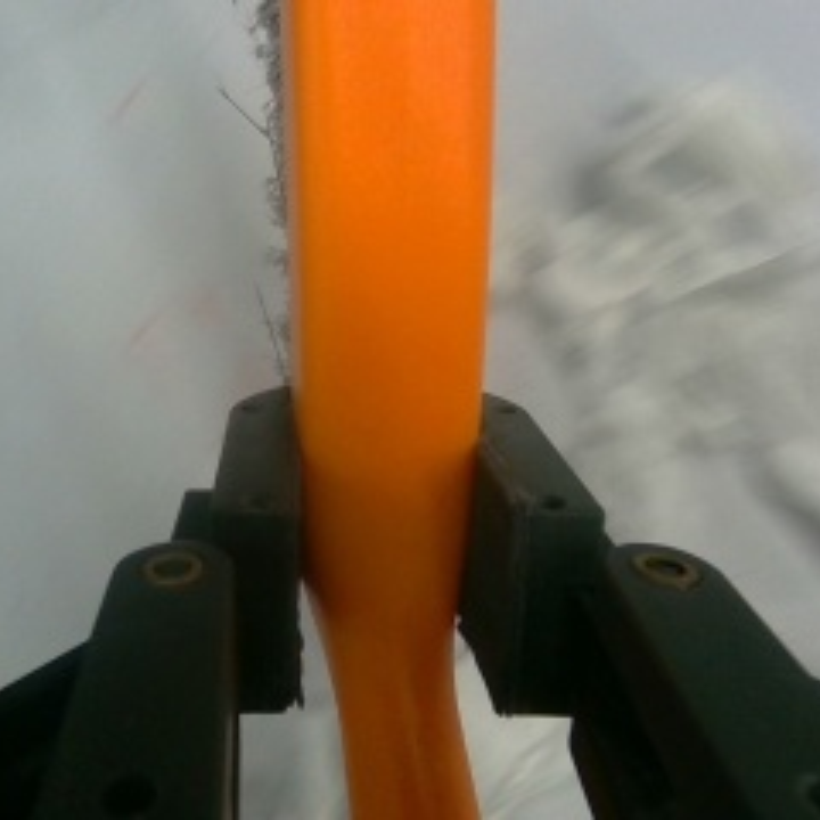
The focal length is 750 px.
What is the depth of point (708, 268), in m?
0.201
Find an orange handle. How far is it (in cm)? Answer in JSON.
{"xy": [384, 59], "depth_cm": 7.7}
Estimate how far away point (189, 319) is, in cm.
22.3
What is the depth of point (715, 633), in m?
0.062
